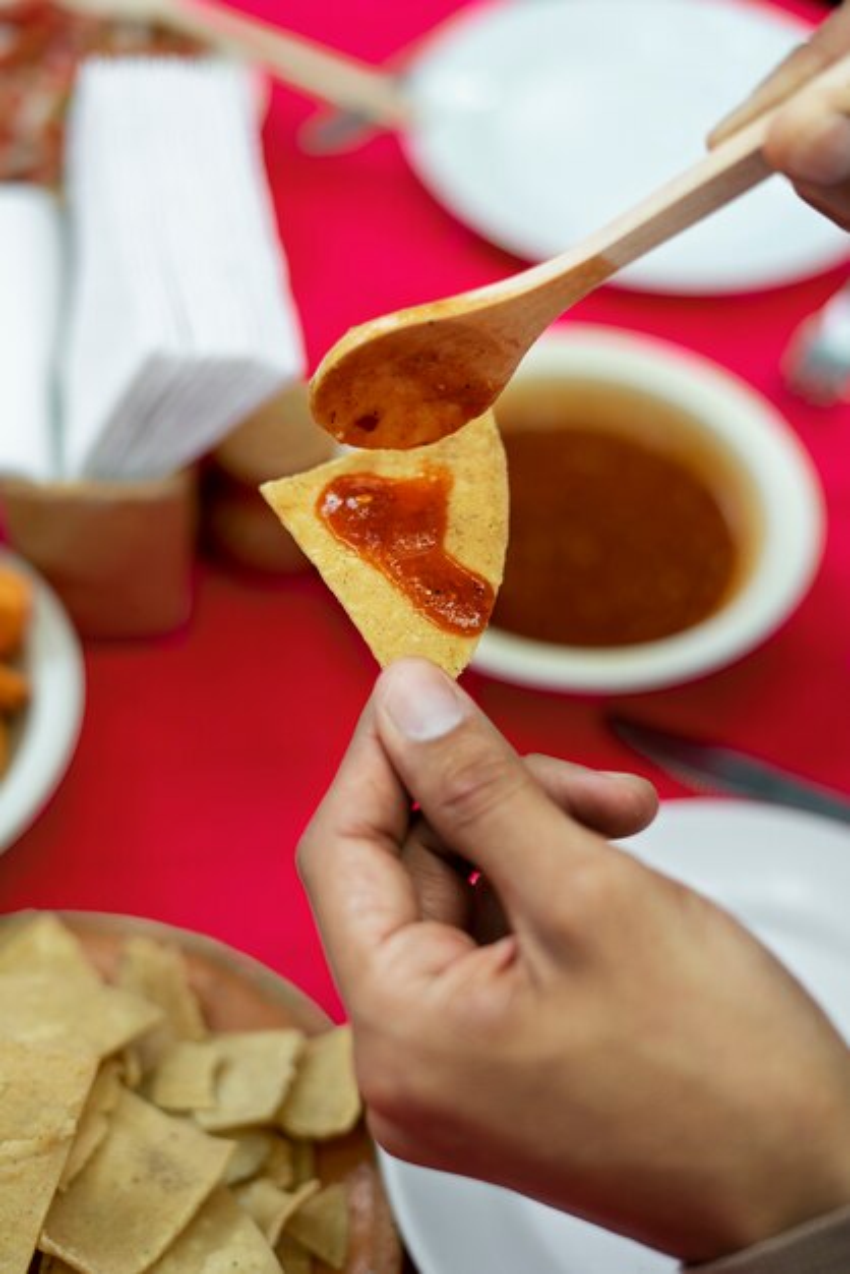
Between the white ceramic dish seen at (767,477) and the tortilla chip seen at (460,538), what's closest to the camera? The tortilla chip.
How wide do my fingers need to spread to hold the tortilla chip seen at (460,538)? 6 cm.
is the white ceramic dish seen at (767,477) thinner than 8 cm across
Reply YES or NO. NO.
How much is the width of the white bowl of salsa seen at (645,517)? 13 cm.
